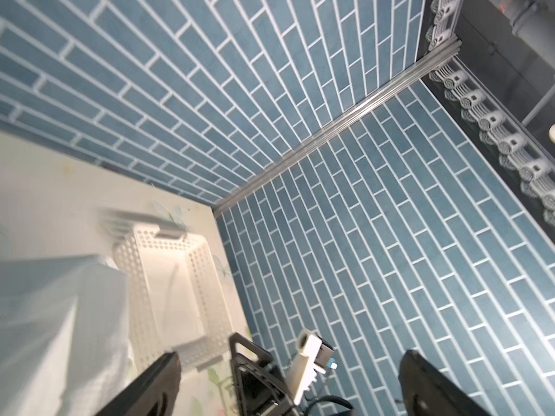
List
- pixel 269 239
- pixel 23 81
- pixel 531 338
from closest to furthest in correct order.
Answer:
pixel 23 81
pixel 531 338
pixel 269 239

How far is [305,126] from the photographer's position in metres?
0.816

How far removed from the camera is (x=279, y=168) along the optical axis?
906 millimetres

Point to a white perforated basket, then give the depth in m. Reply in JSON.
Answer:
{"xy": [125, 248], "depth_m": 0.486}

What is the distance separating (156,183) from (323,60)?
599 millimetres

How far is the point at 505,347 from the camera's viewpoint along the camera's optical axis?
1.759 feet

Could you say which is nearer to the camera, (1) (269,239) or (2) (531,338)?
(2) (531,338)

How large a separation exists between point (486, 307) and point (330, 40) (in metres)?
0.748

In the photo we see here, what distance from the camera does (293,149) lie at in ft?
2.927

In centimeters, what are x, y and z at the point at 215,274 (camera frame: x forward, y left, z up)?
(64.7, 17.1, -17.4)

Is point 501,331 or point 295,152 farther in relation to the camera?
point 295,152

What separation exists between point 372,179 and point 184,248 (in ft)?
2.012

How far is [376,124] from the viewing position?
791 millimetres

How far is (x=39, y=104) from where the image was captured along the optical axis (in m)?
0.469

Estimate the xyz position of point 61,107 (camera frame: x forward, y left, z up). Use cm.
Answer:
(48.7, 41.7, 18.3)

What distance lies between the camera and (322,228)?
79.7 cm

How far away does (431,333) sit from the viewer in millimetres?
604

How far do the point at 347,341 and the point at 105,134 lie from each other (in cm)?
82.9
